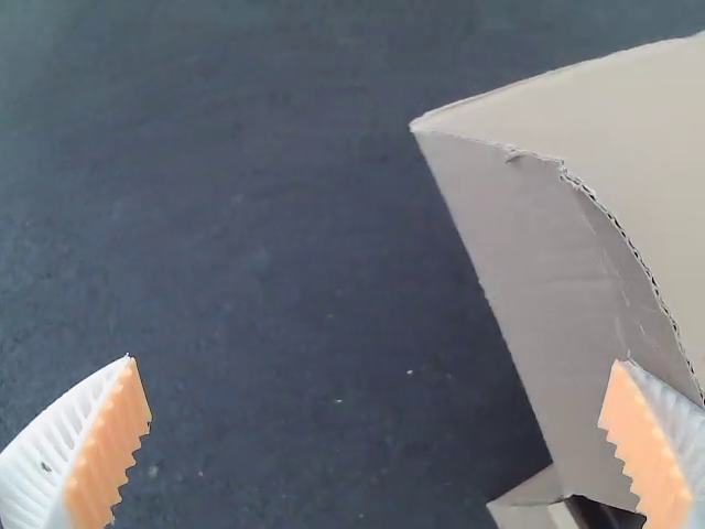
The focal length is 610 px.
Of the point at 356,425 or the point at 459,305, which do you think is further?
the point at 459,305

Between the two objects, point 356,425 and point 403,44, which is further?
point 403,44

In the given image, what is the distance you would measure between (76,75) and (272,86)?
137 millimetres

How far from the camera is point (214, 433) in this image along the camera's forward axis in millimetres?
260

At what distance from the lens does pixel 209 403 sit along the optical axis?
26.5 centimetres

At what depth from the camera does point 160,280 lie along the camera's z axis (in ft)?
0.93

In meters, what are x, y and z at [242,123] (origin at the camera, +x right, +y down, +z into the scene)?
(-0.076, -0.084, 0.321)

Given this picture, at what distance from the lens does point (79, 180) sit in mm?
301

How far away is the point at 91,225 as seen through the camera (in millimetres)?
292

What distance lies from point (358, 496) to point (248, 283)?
0.11m

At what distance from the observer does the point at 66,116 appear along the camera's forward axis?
31.6cm

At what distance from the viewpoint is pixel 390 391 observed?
0.900ft

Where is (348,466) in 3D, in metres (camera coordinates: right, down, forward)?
(-0.014, 0.085, 0.260)

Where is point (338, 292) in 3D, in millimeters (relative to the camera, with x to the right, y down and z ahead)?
(-20, 8, 290)

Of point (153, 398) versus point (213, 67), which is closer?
point (153, 398)

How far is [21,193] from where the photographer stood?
295mm

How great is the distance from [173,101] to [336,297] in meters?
0.15

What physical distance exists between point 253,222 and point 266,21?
14.4 centimetres

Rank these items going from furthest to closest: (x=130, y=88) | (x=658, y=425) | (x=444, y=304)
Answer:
(x=130, y=88) → (x=444, y=304) → (x=658, y=425)

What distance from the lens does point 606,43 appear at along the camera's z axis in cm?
37.0

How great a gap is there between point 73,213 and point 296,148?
13.1 centimetres

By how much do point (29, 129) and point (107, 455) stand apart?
29.8 centimetres

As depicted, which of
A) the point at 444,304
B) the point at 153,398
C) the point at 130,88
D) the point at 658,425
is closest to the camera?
the point at 658,425
